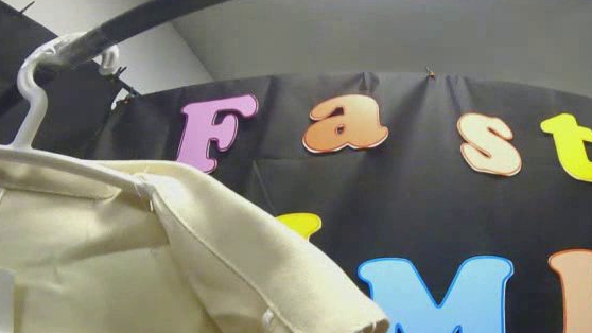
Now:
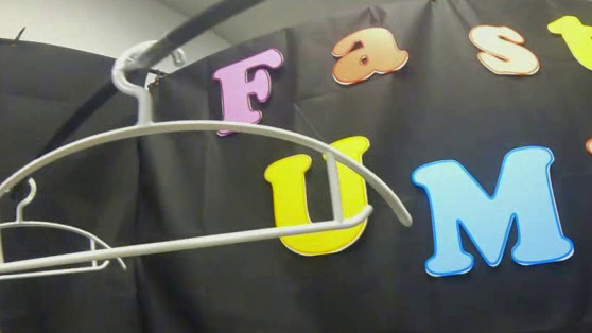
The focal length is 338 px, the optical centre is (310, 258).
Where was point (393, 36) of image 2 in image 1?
[378, 109]
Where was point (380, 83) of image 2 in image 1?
[350, 158]
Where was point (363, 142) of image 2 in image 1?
[314, 222]
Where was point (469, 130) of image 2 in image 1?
[431, 228]
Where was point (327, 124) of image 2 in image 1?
[281, 193]
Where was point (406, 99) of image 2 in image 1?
[374, 181]
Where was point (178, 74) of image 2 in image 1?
[149, 99]
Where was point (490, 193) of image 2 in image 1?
[438, 300]
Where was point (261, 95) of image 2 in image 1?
[222, 144]
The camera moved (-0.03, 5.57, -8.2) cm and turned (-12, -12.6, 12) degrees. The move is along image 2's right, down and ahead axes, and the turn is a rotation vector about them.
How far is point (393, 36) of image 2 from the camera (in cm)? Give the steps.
Match in image 1: (378, 109)
Lens distortion: too large to triangulate
Depth by eye ≈ 77.9 cm
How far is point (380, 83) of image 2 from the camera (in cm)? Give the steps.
Match in image 1: (350, 158)
Lens distortion: too large to triangulate
Depth by eye ≈ 79.6 cm
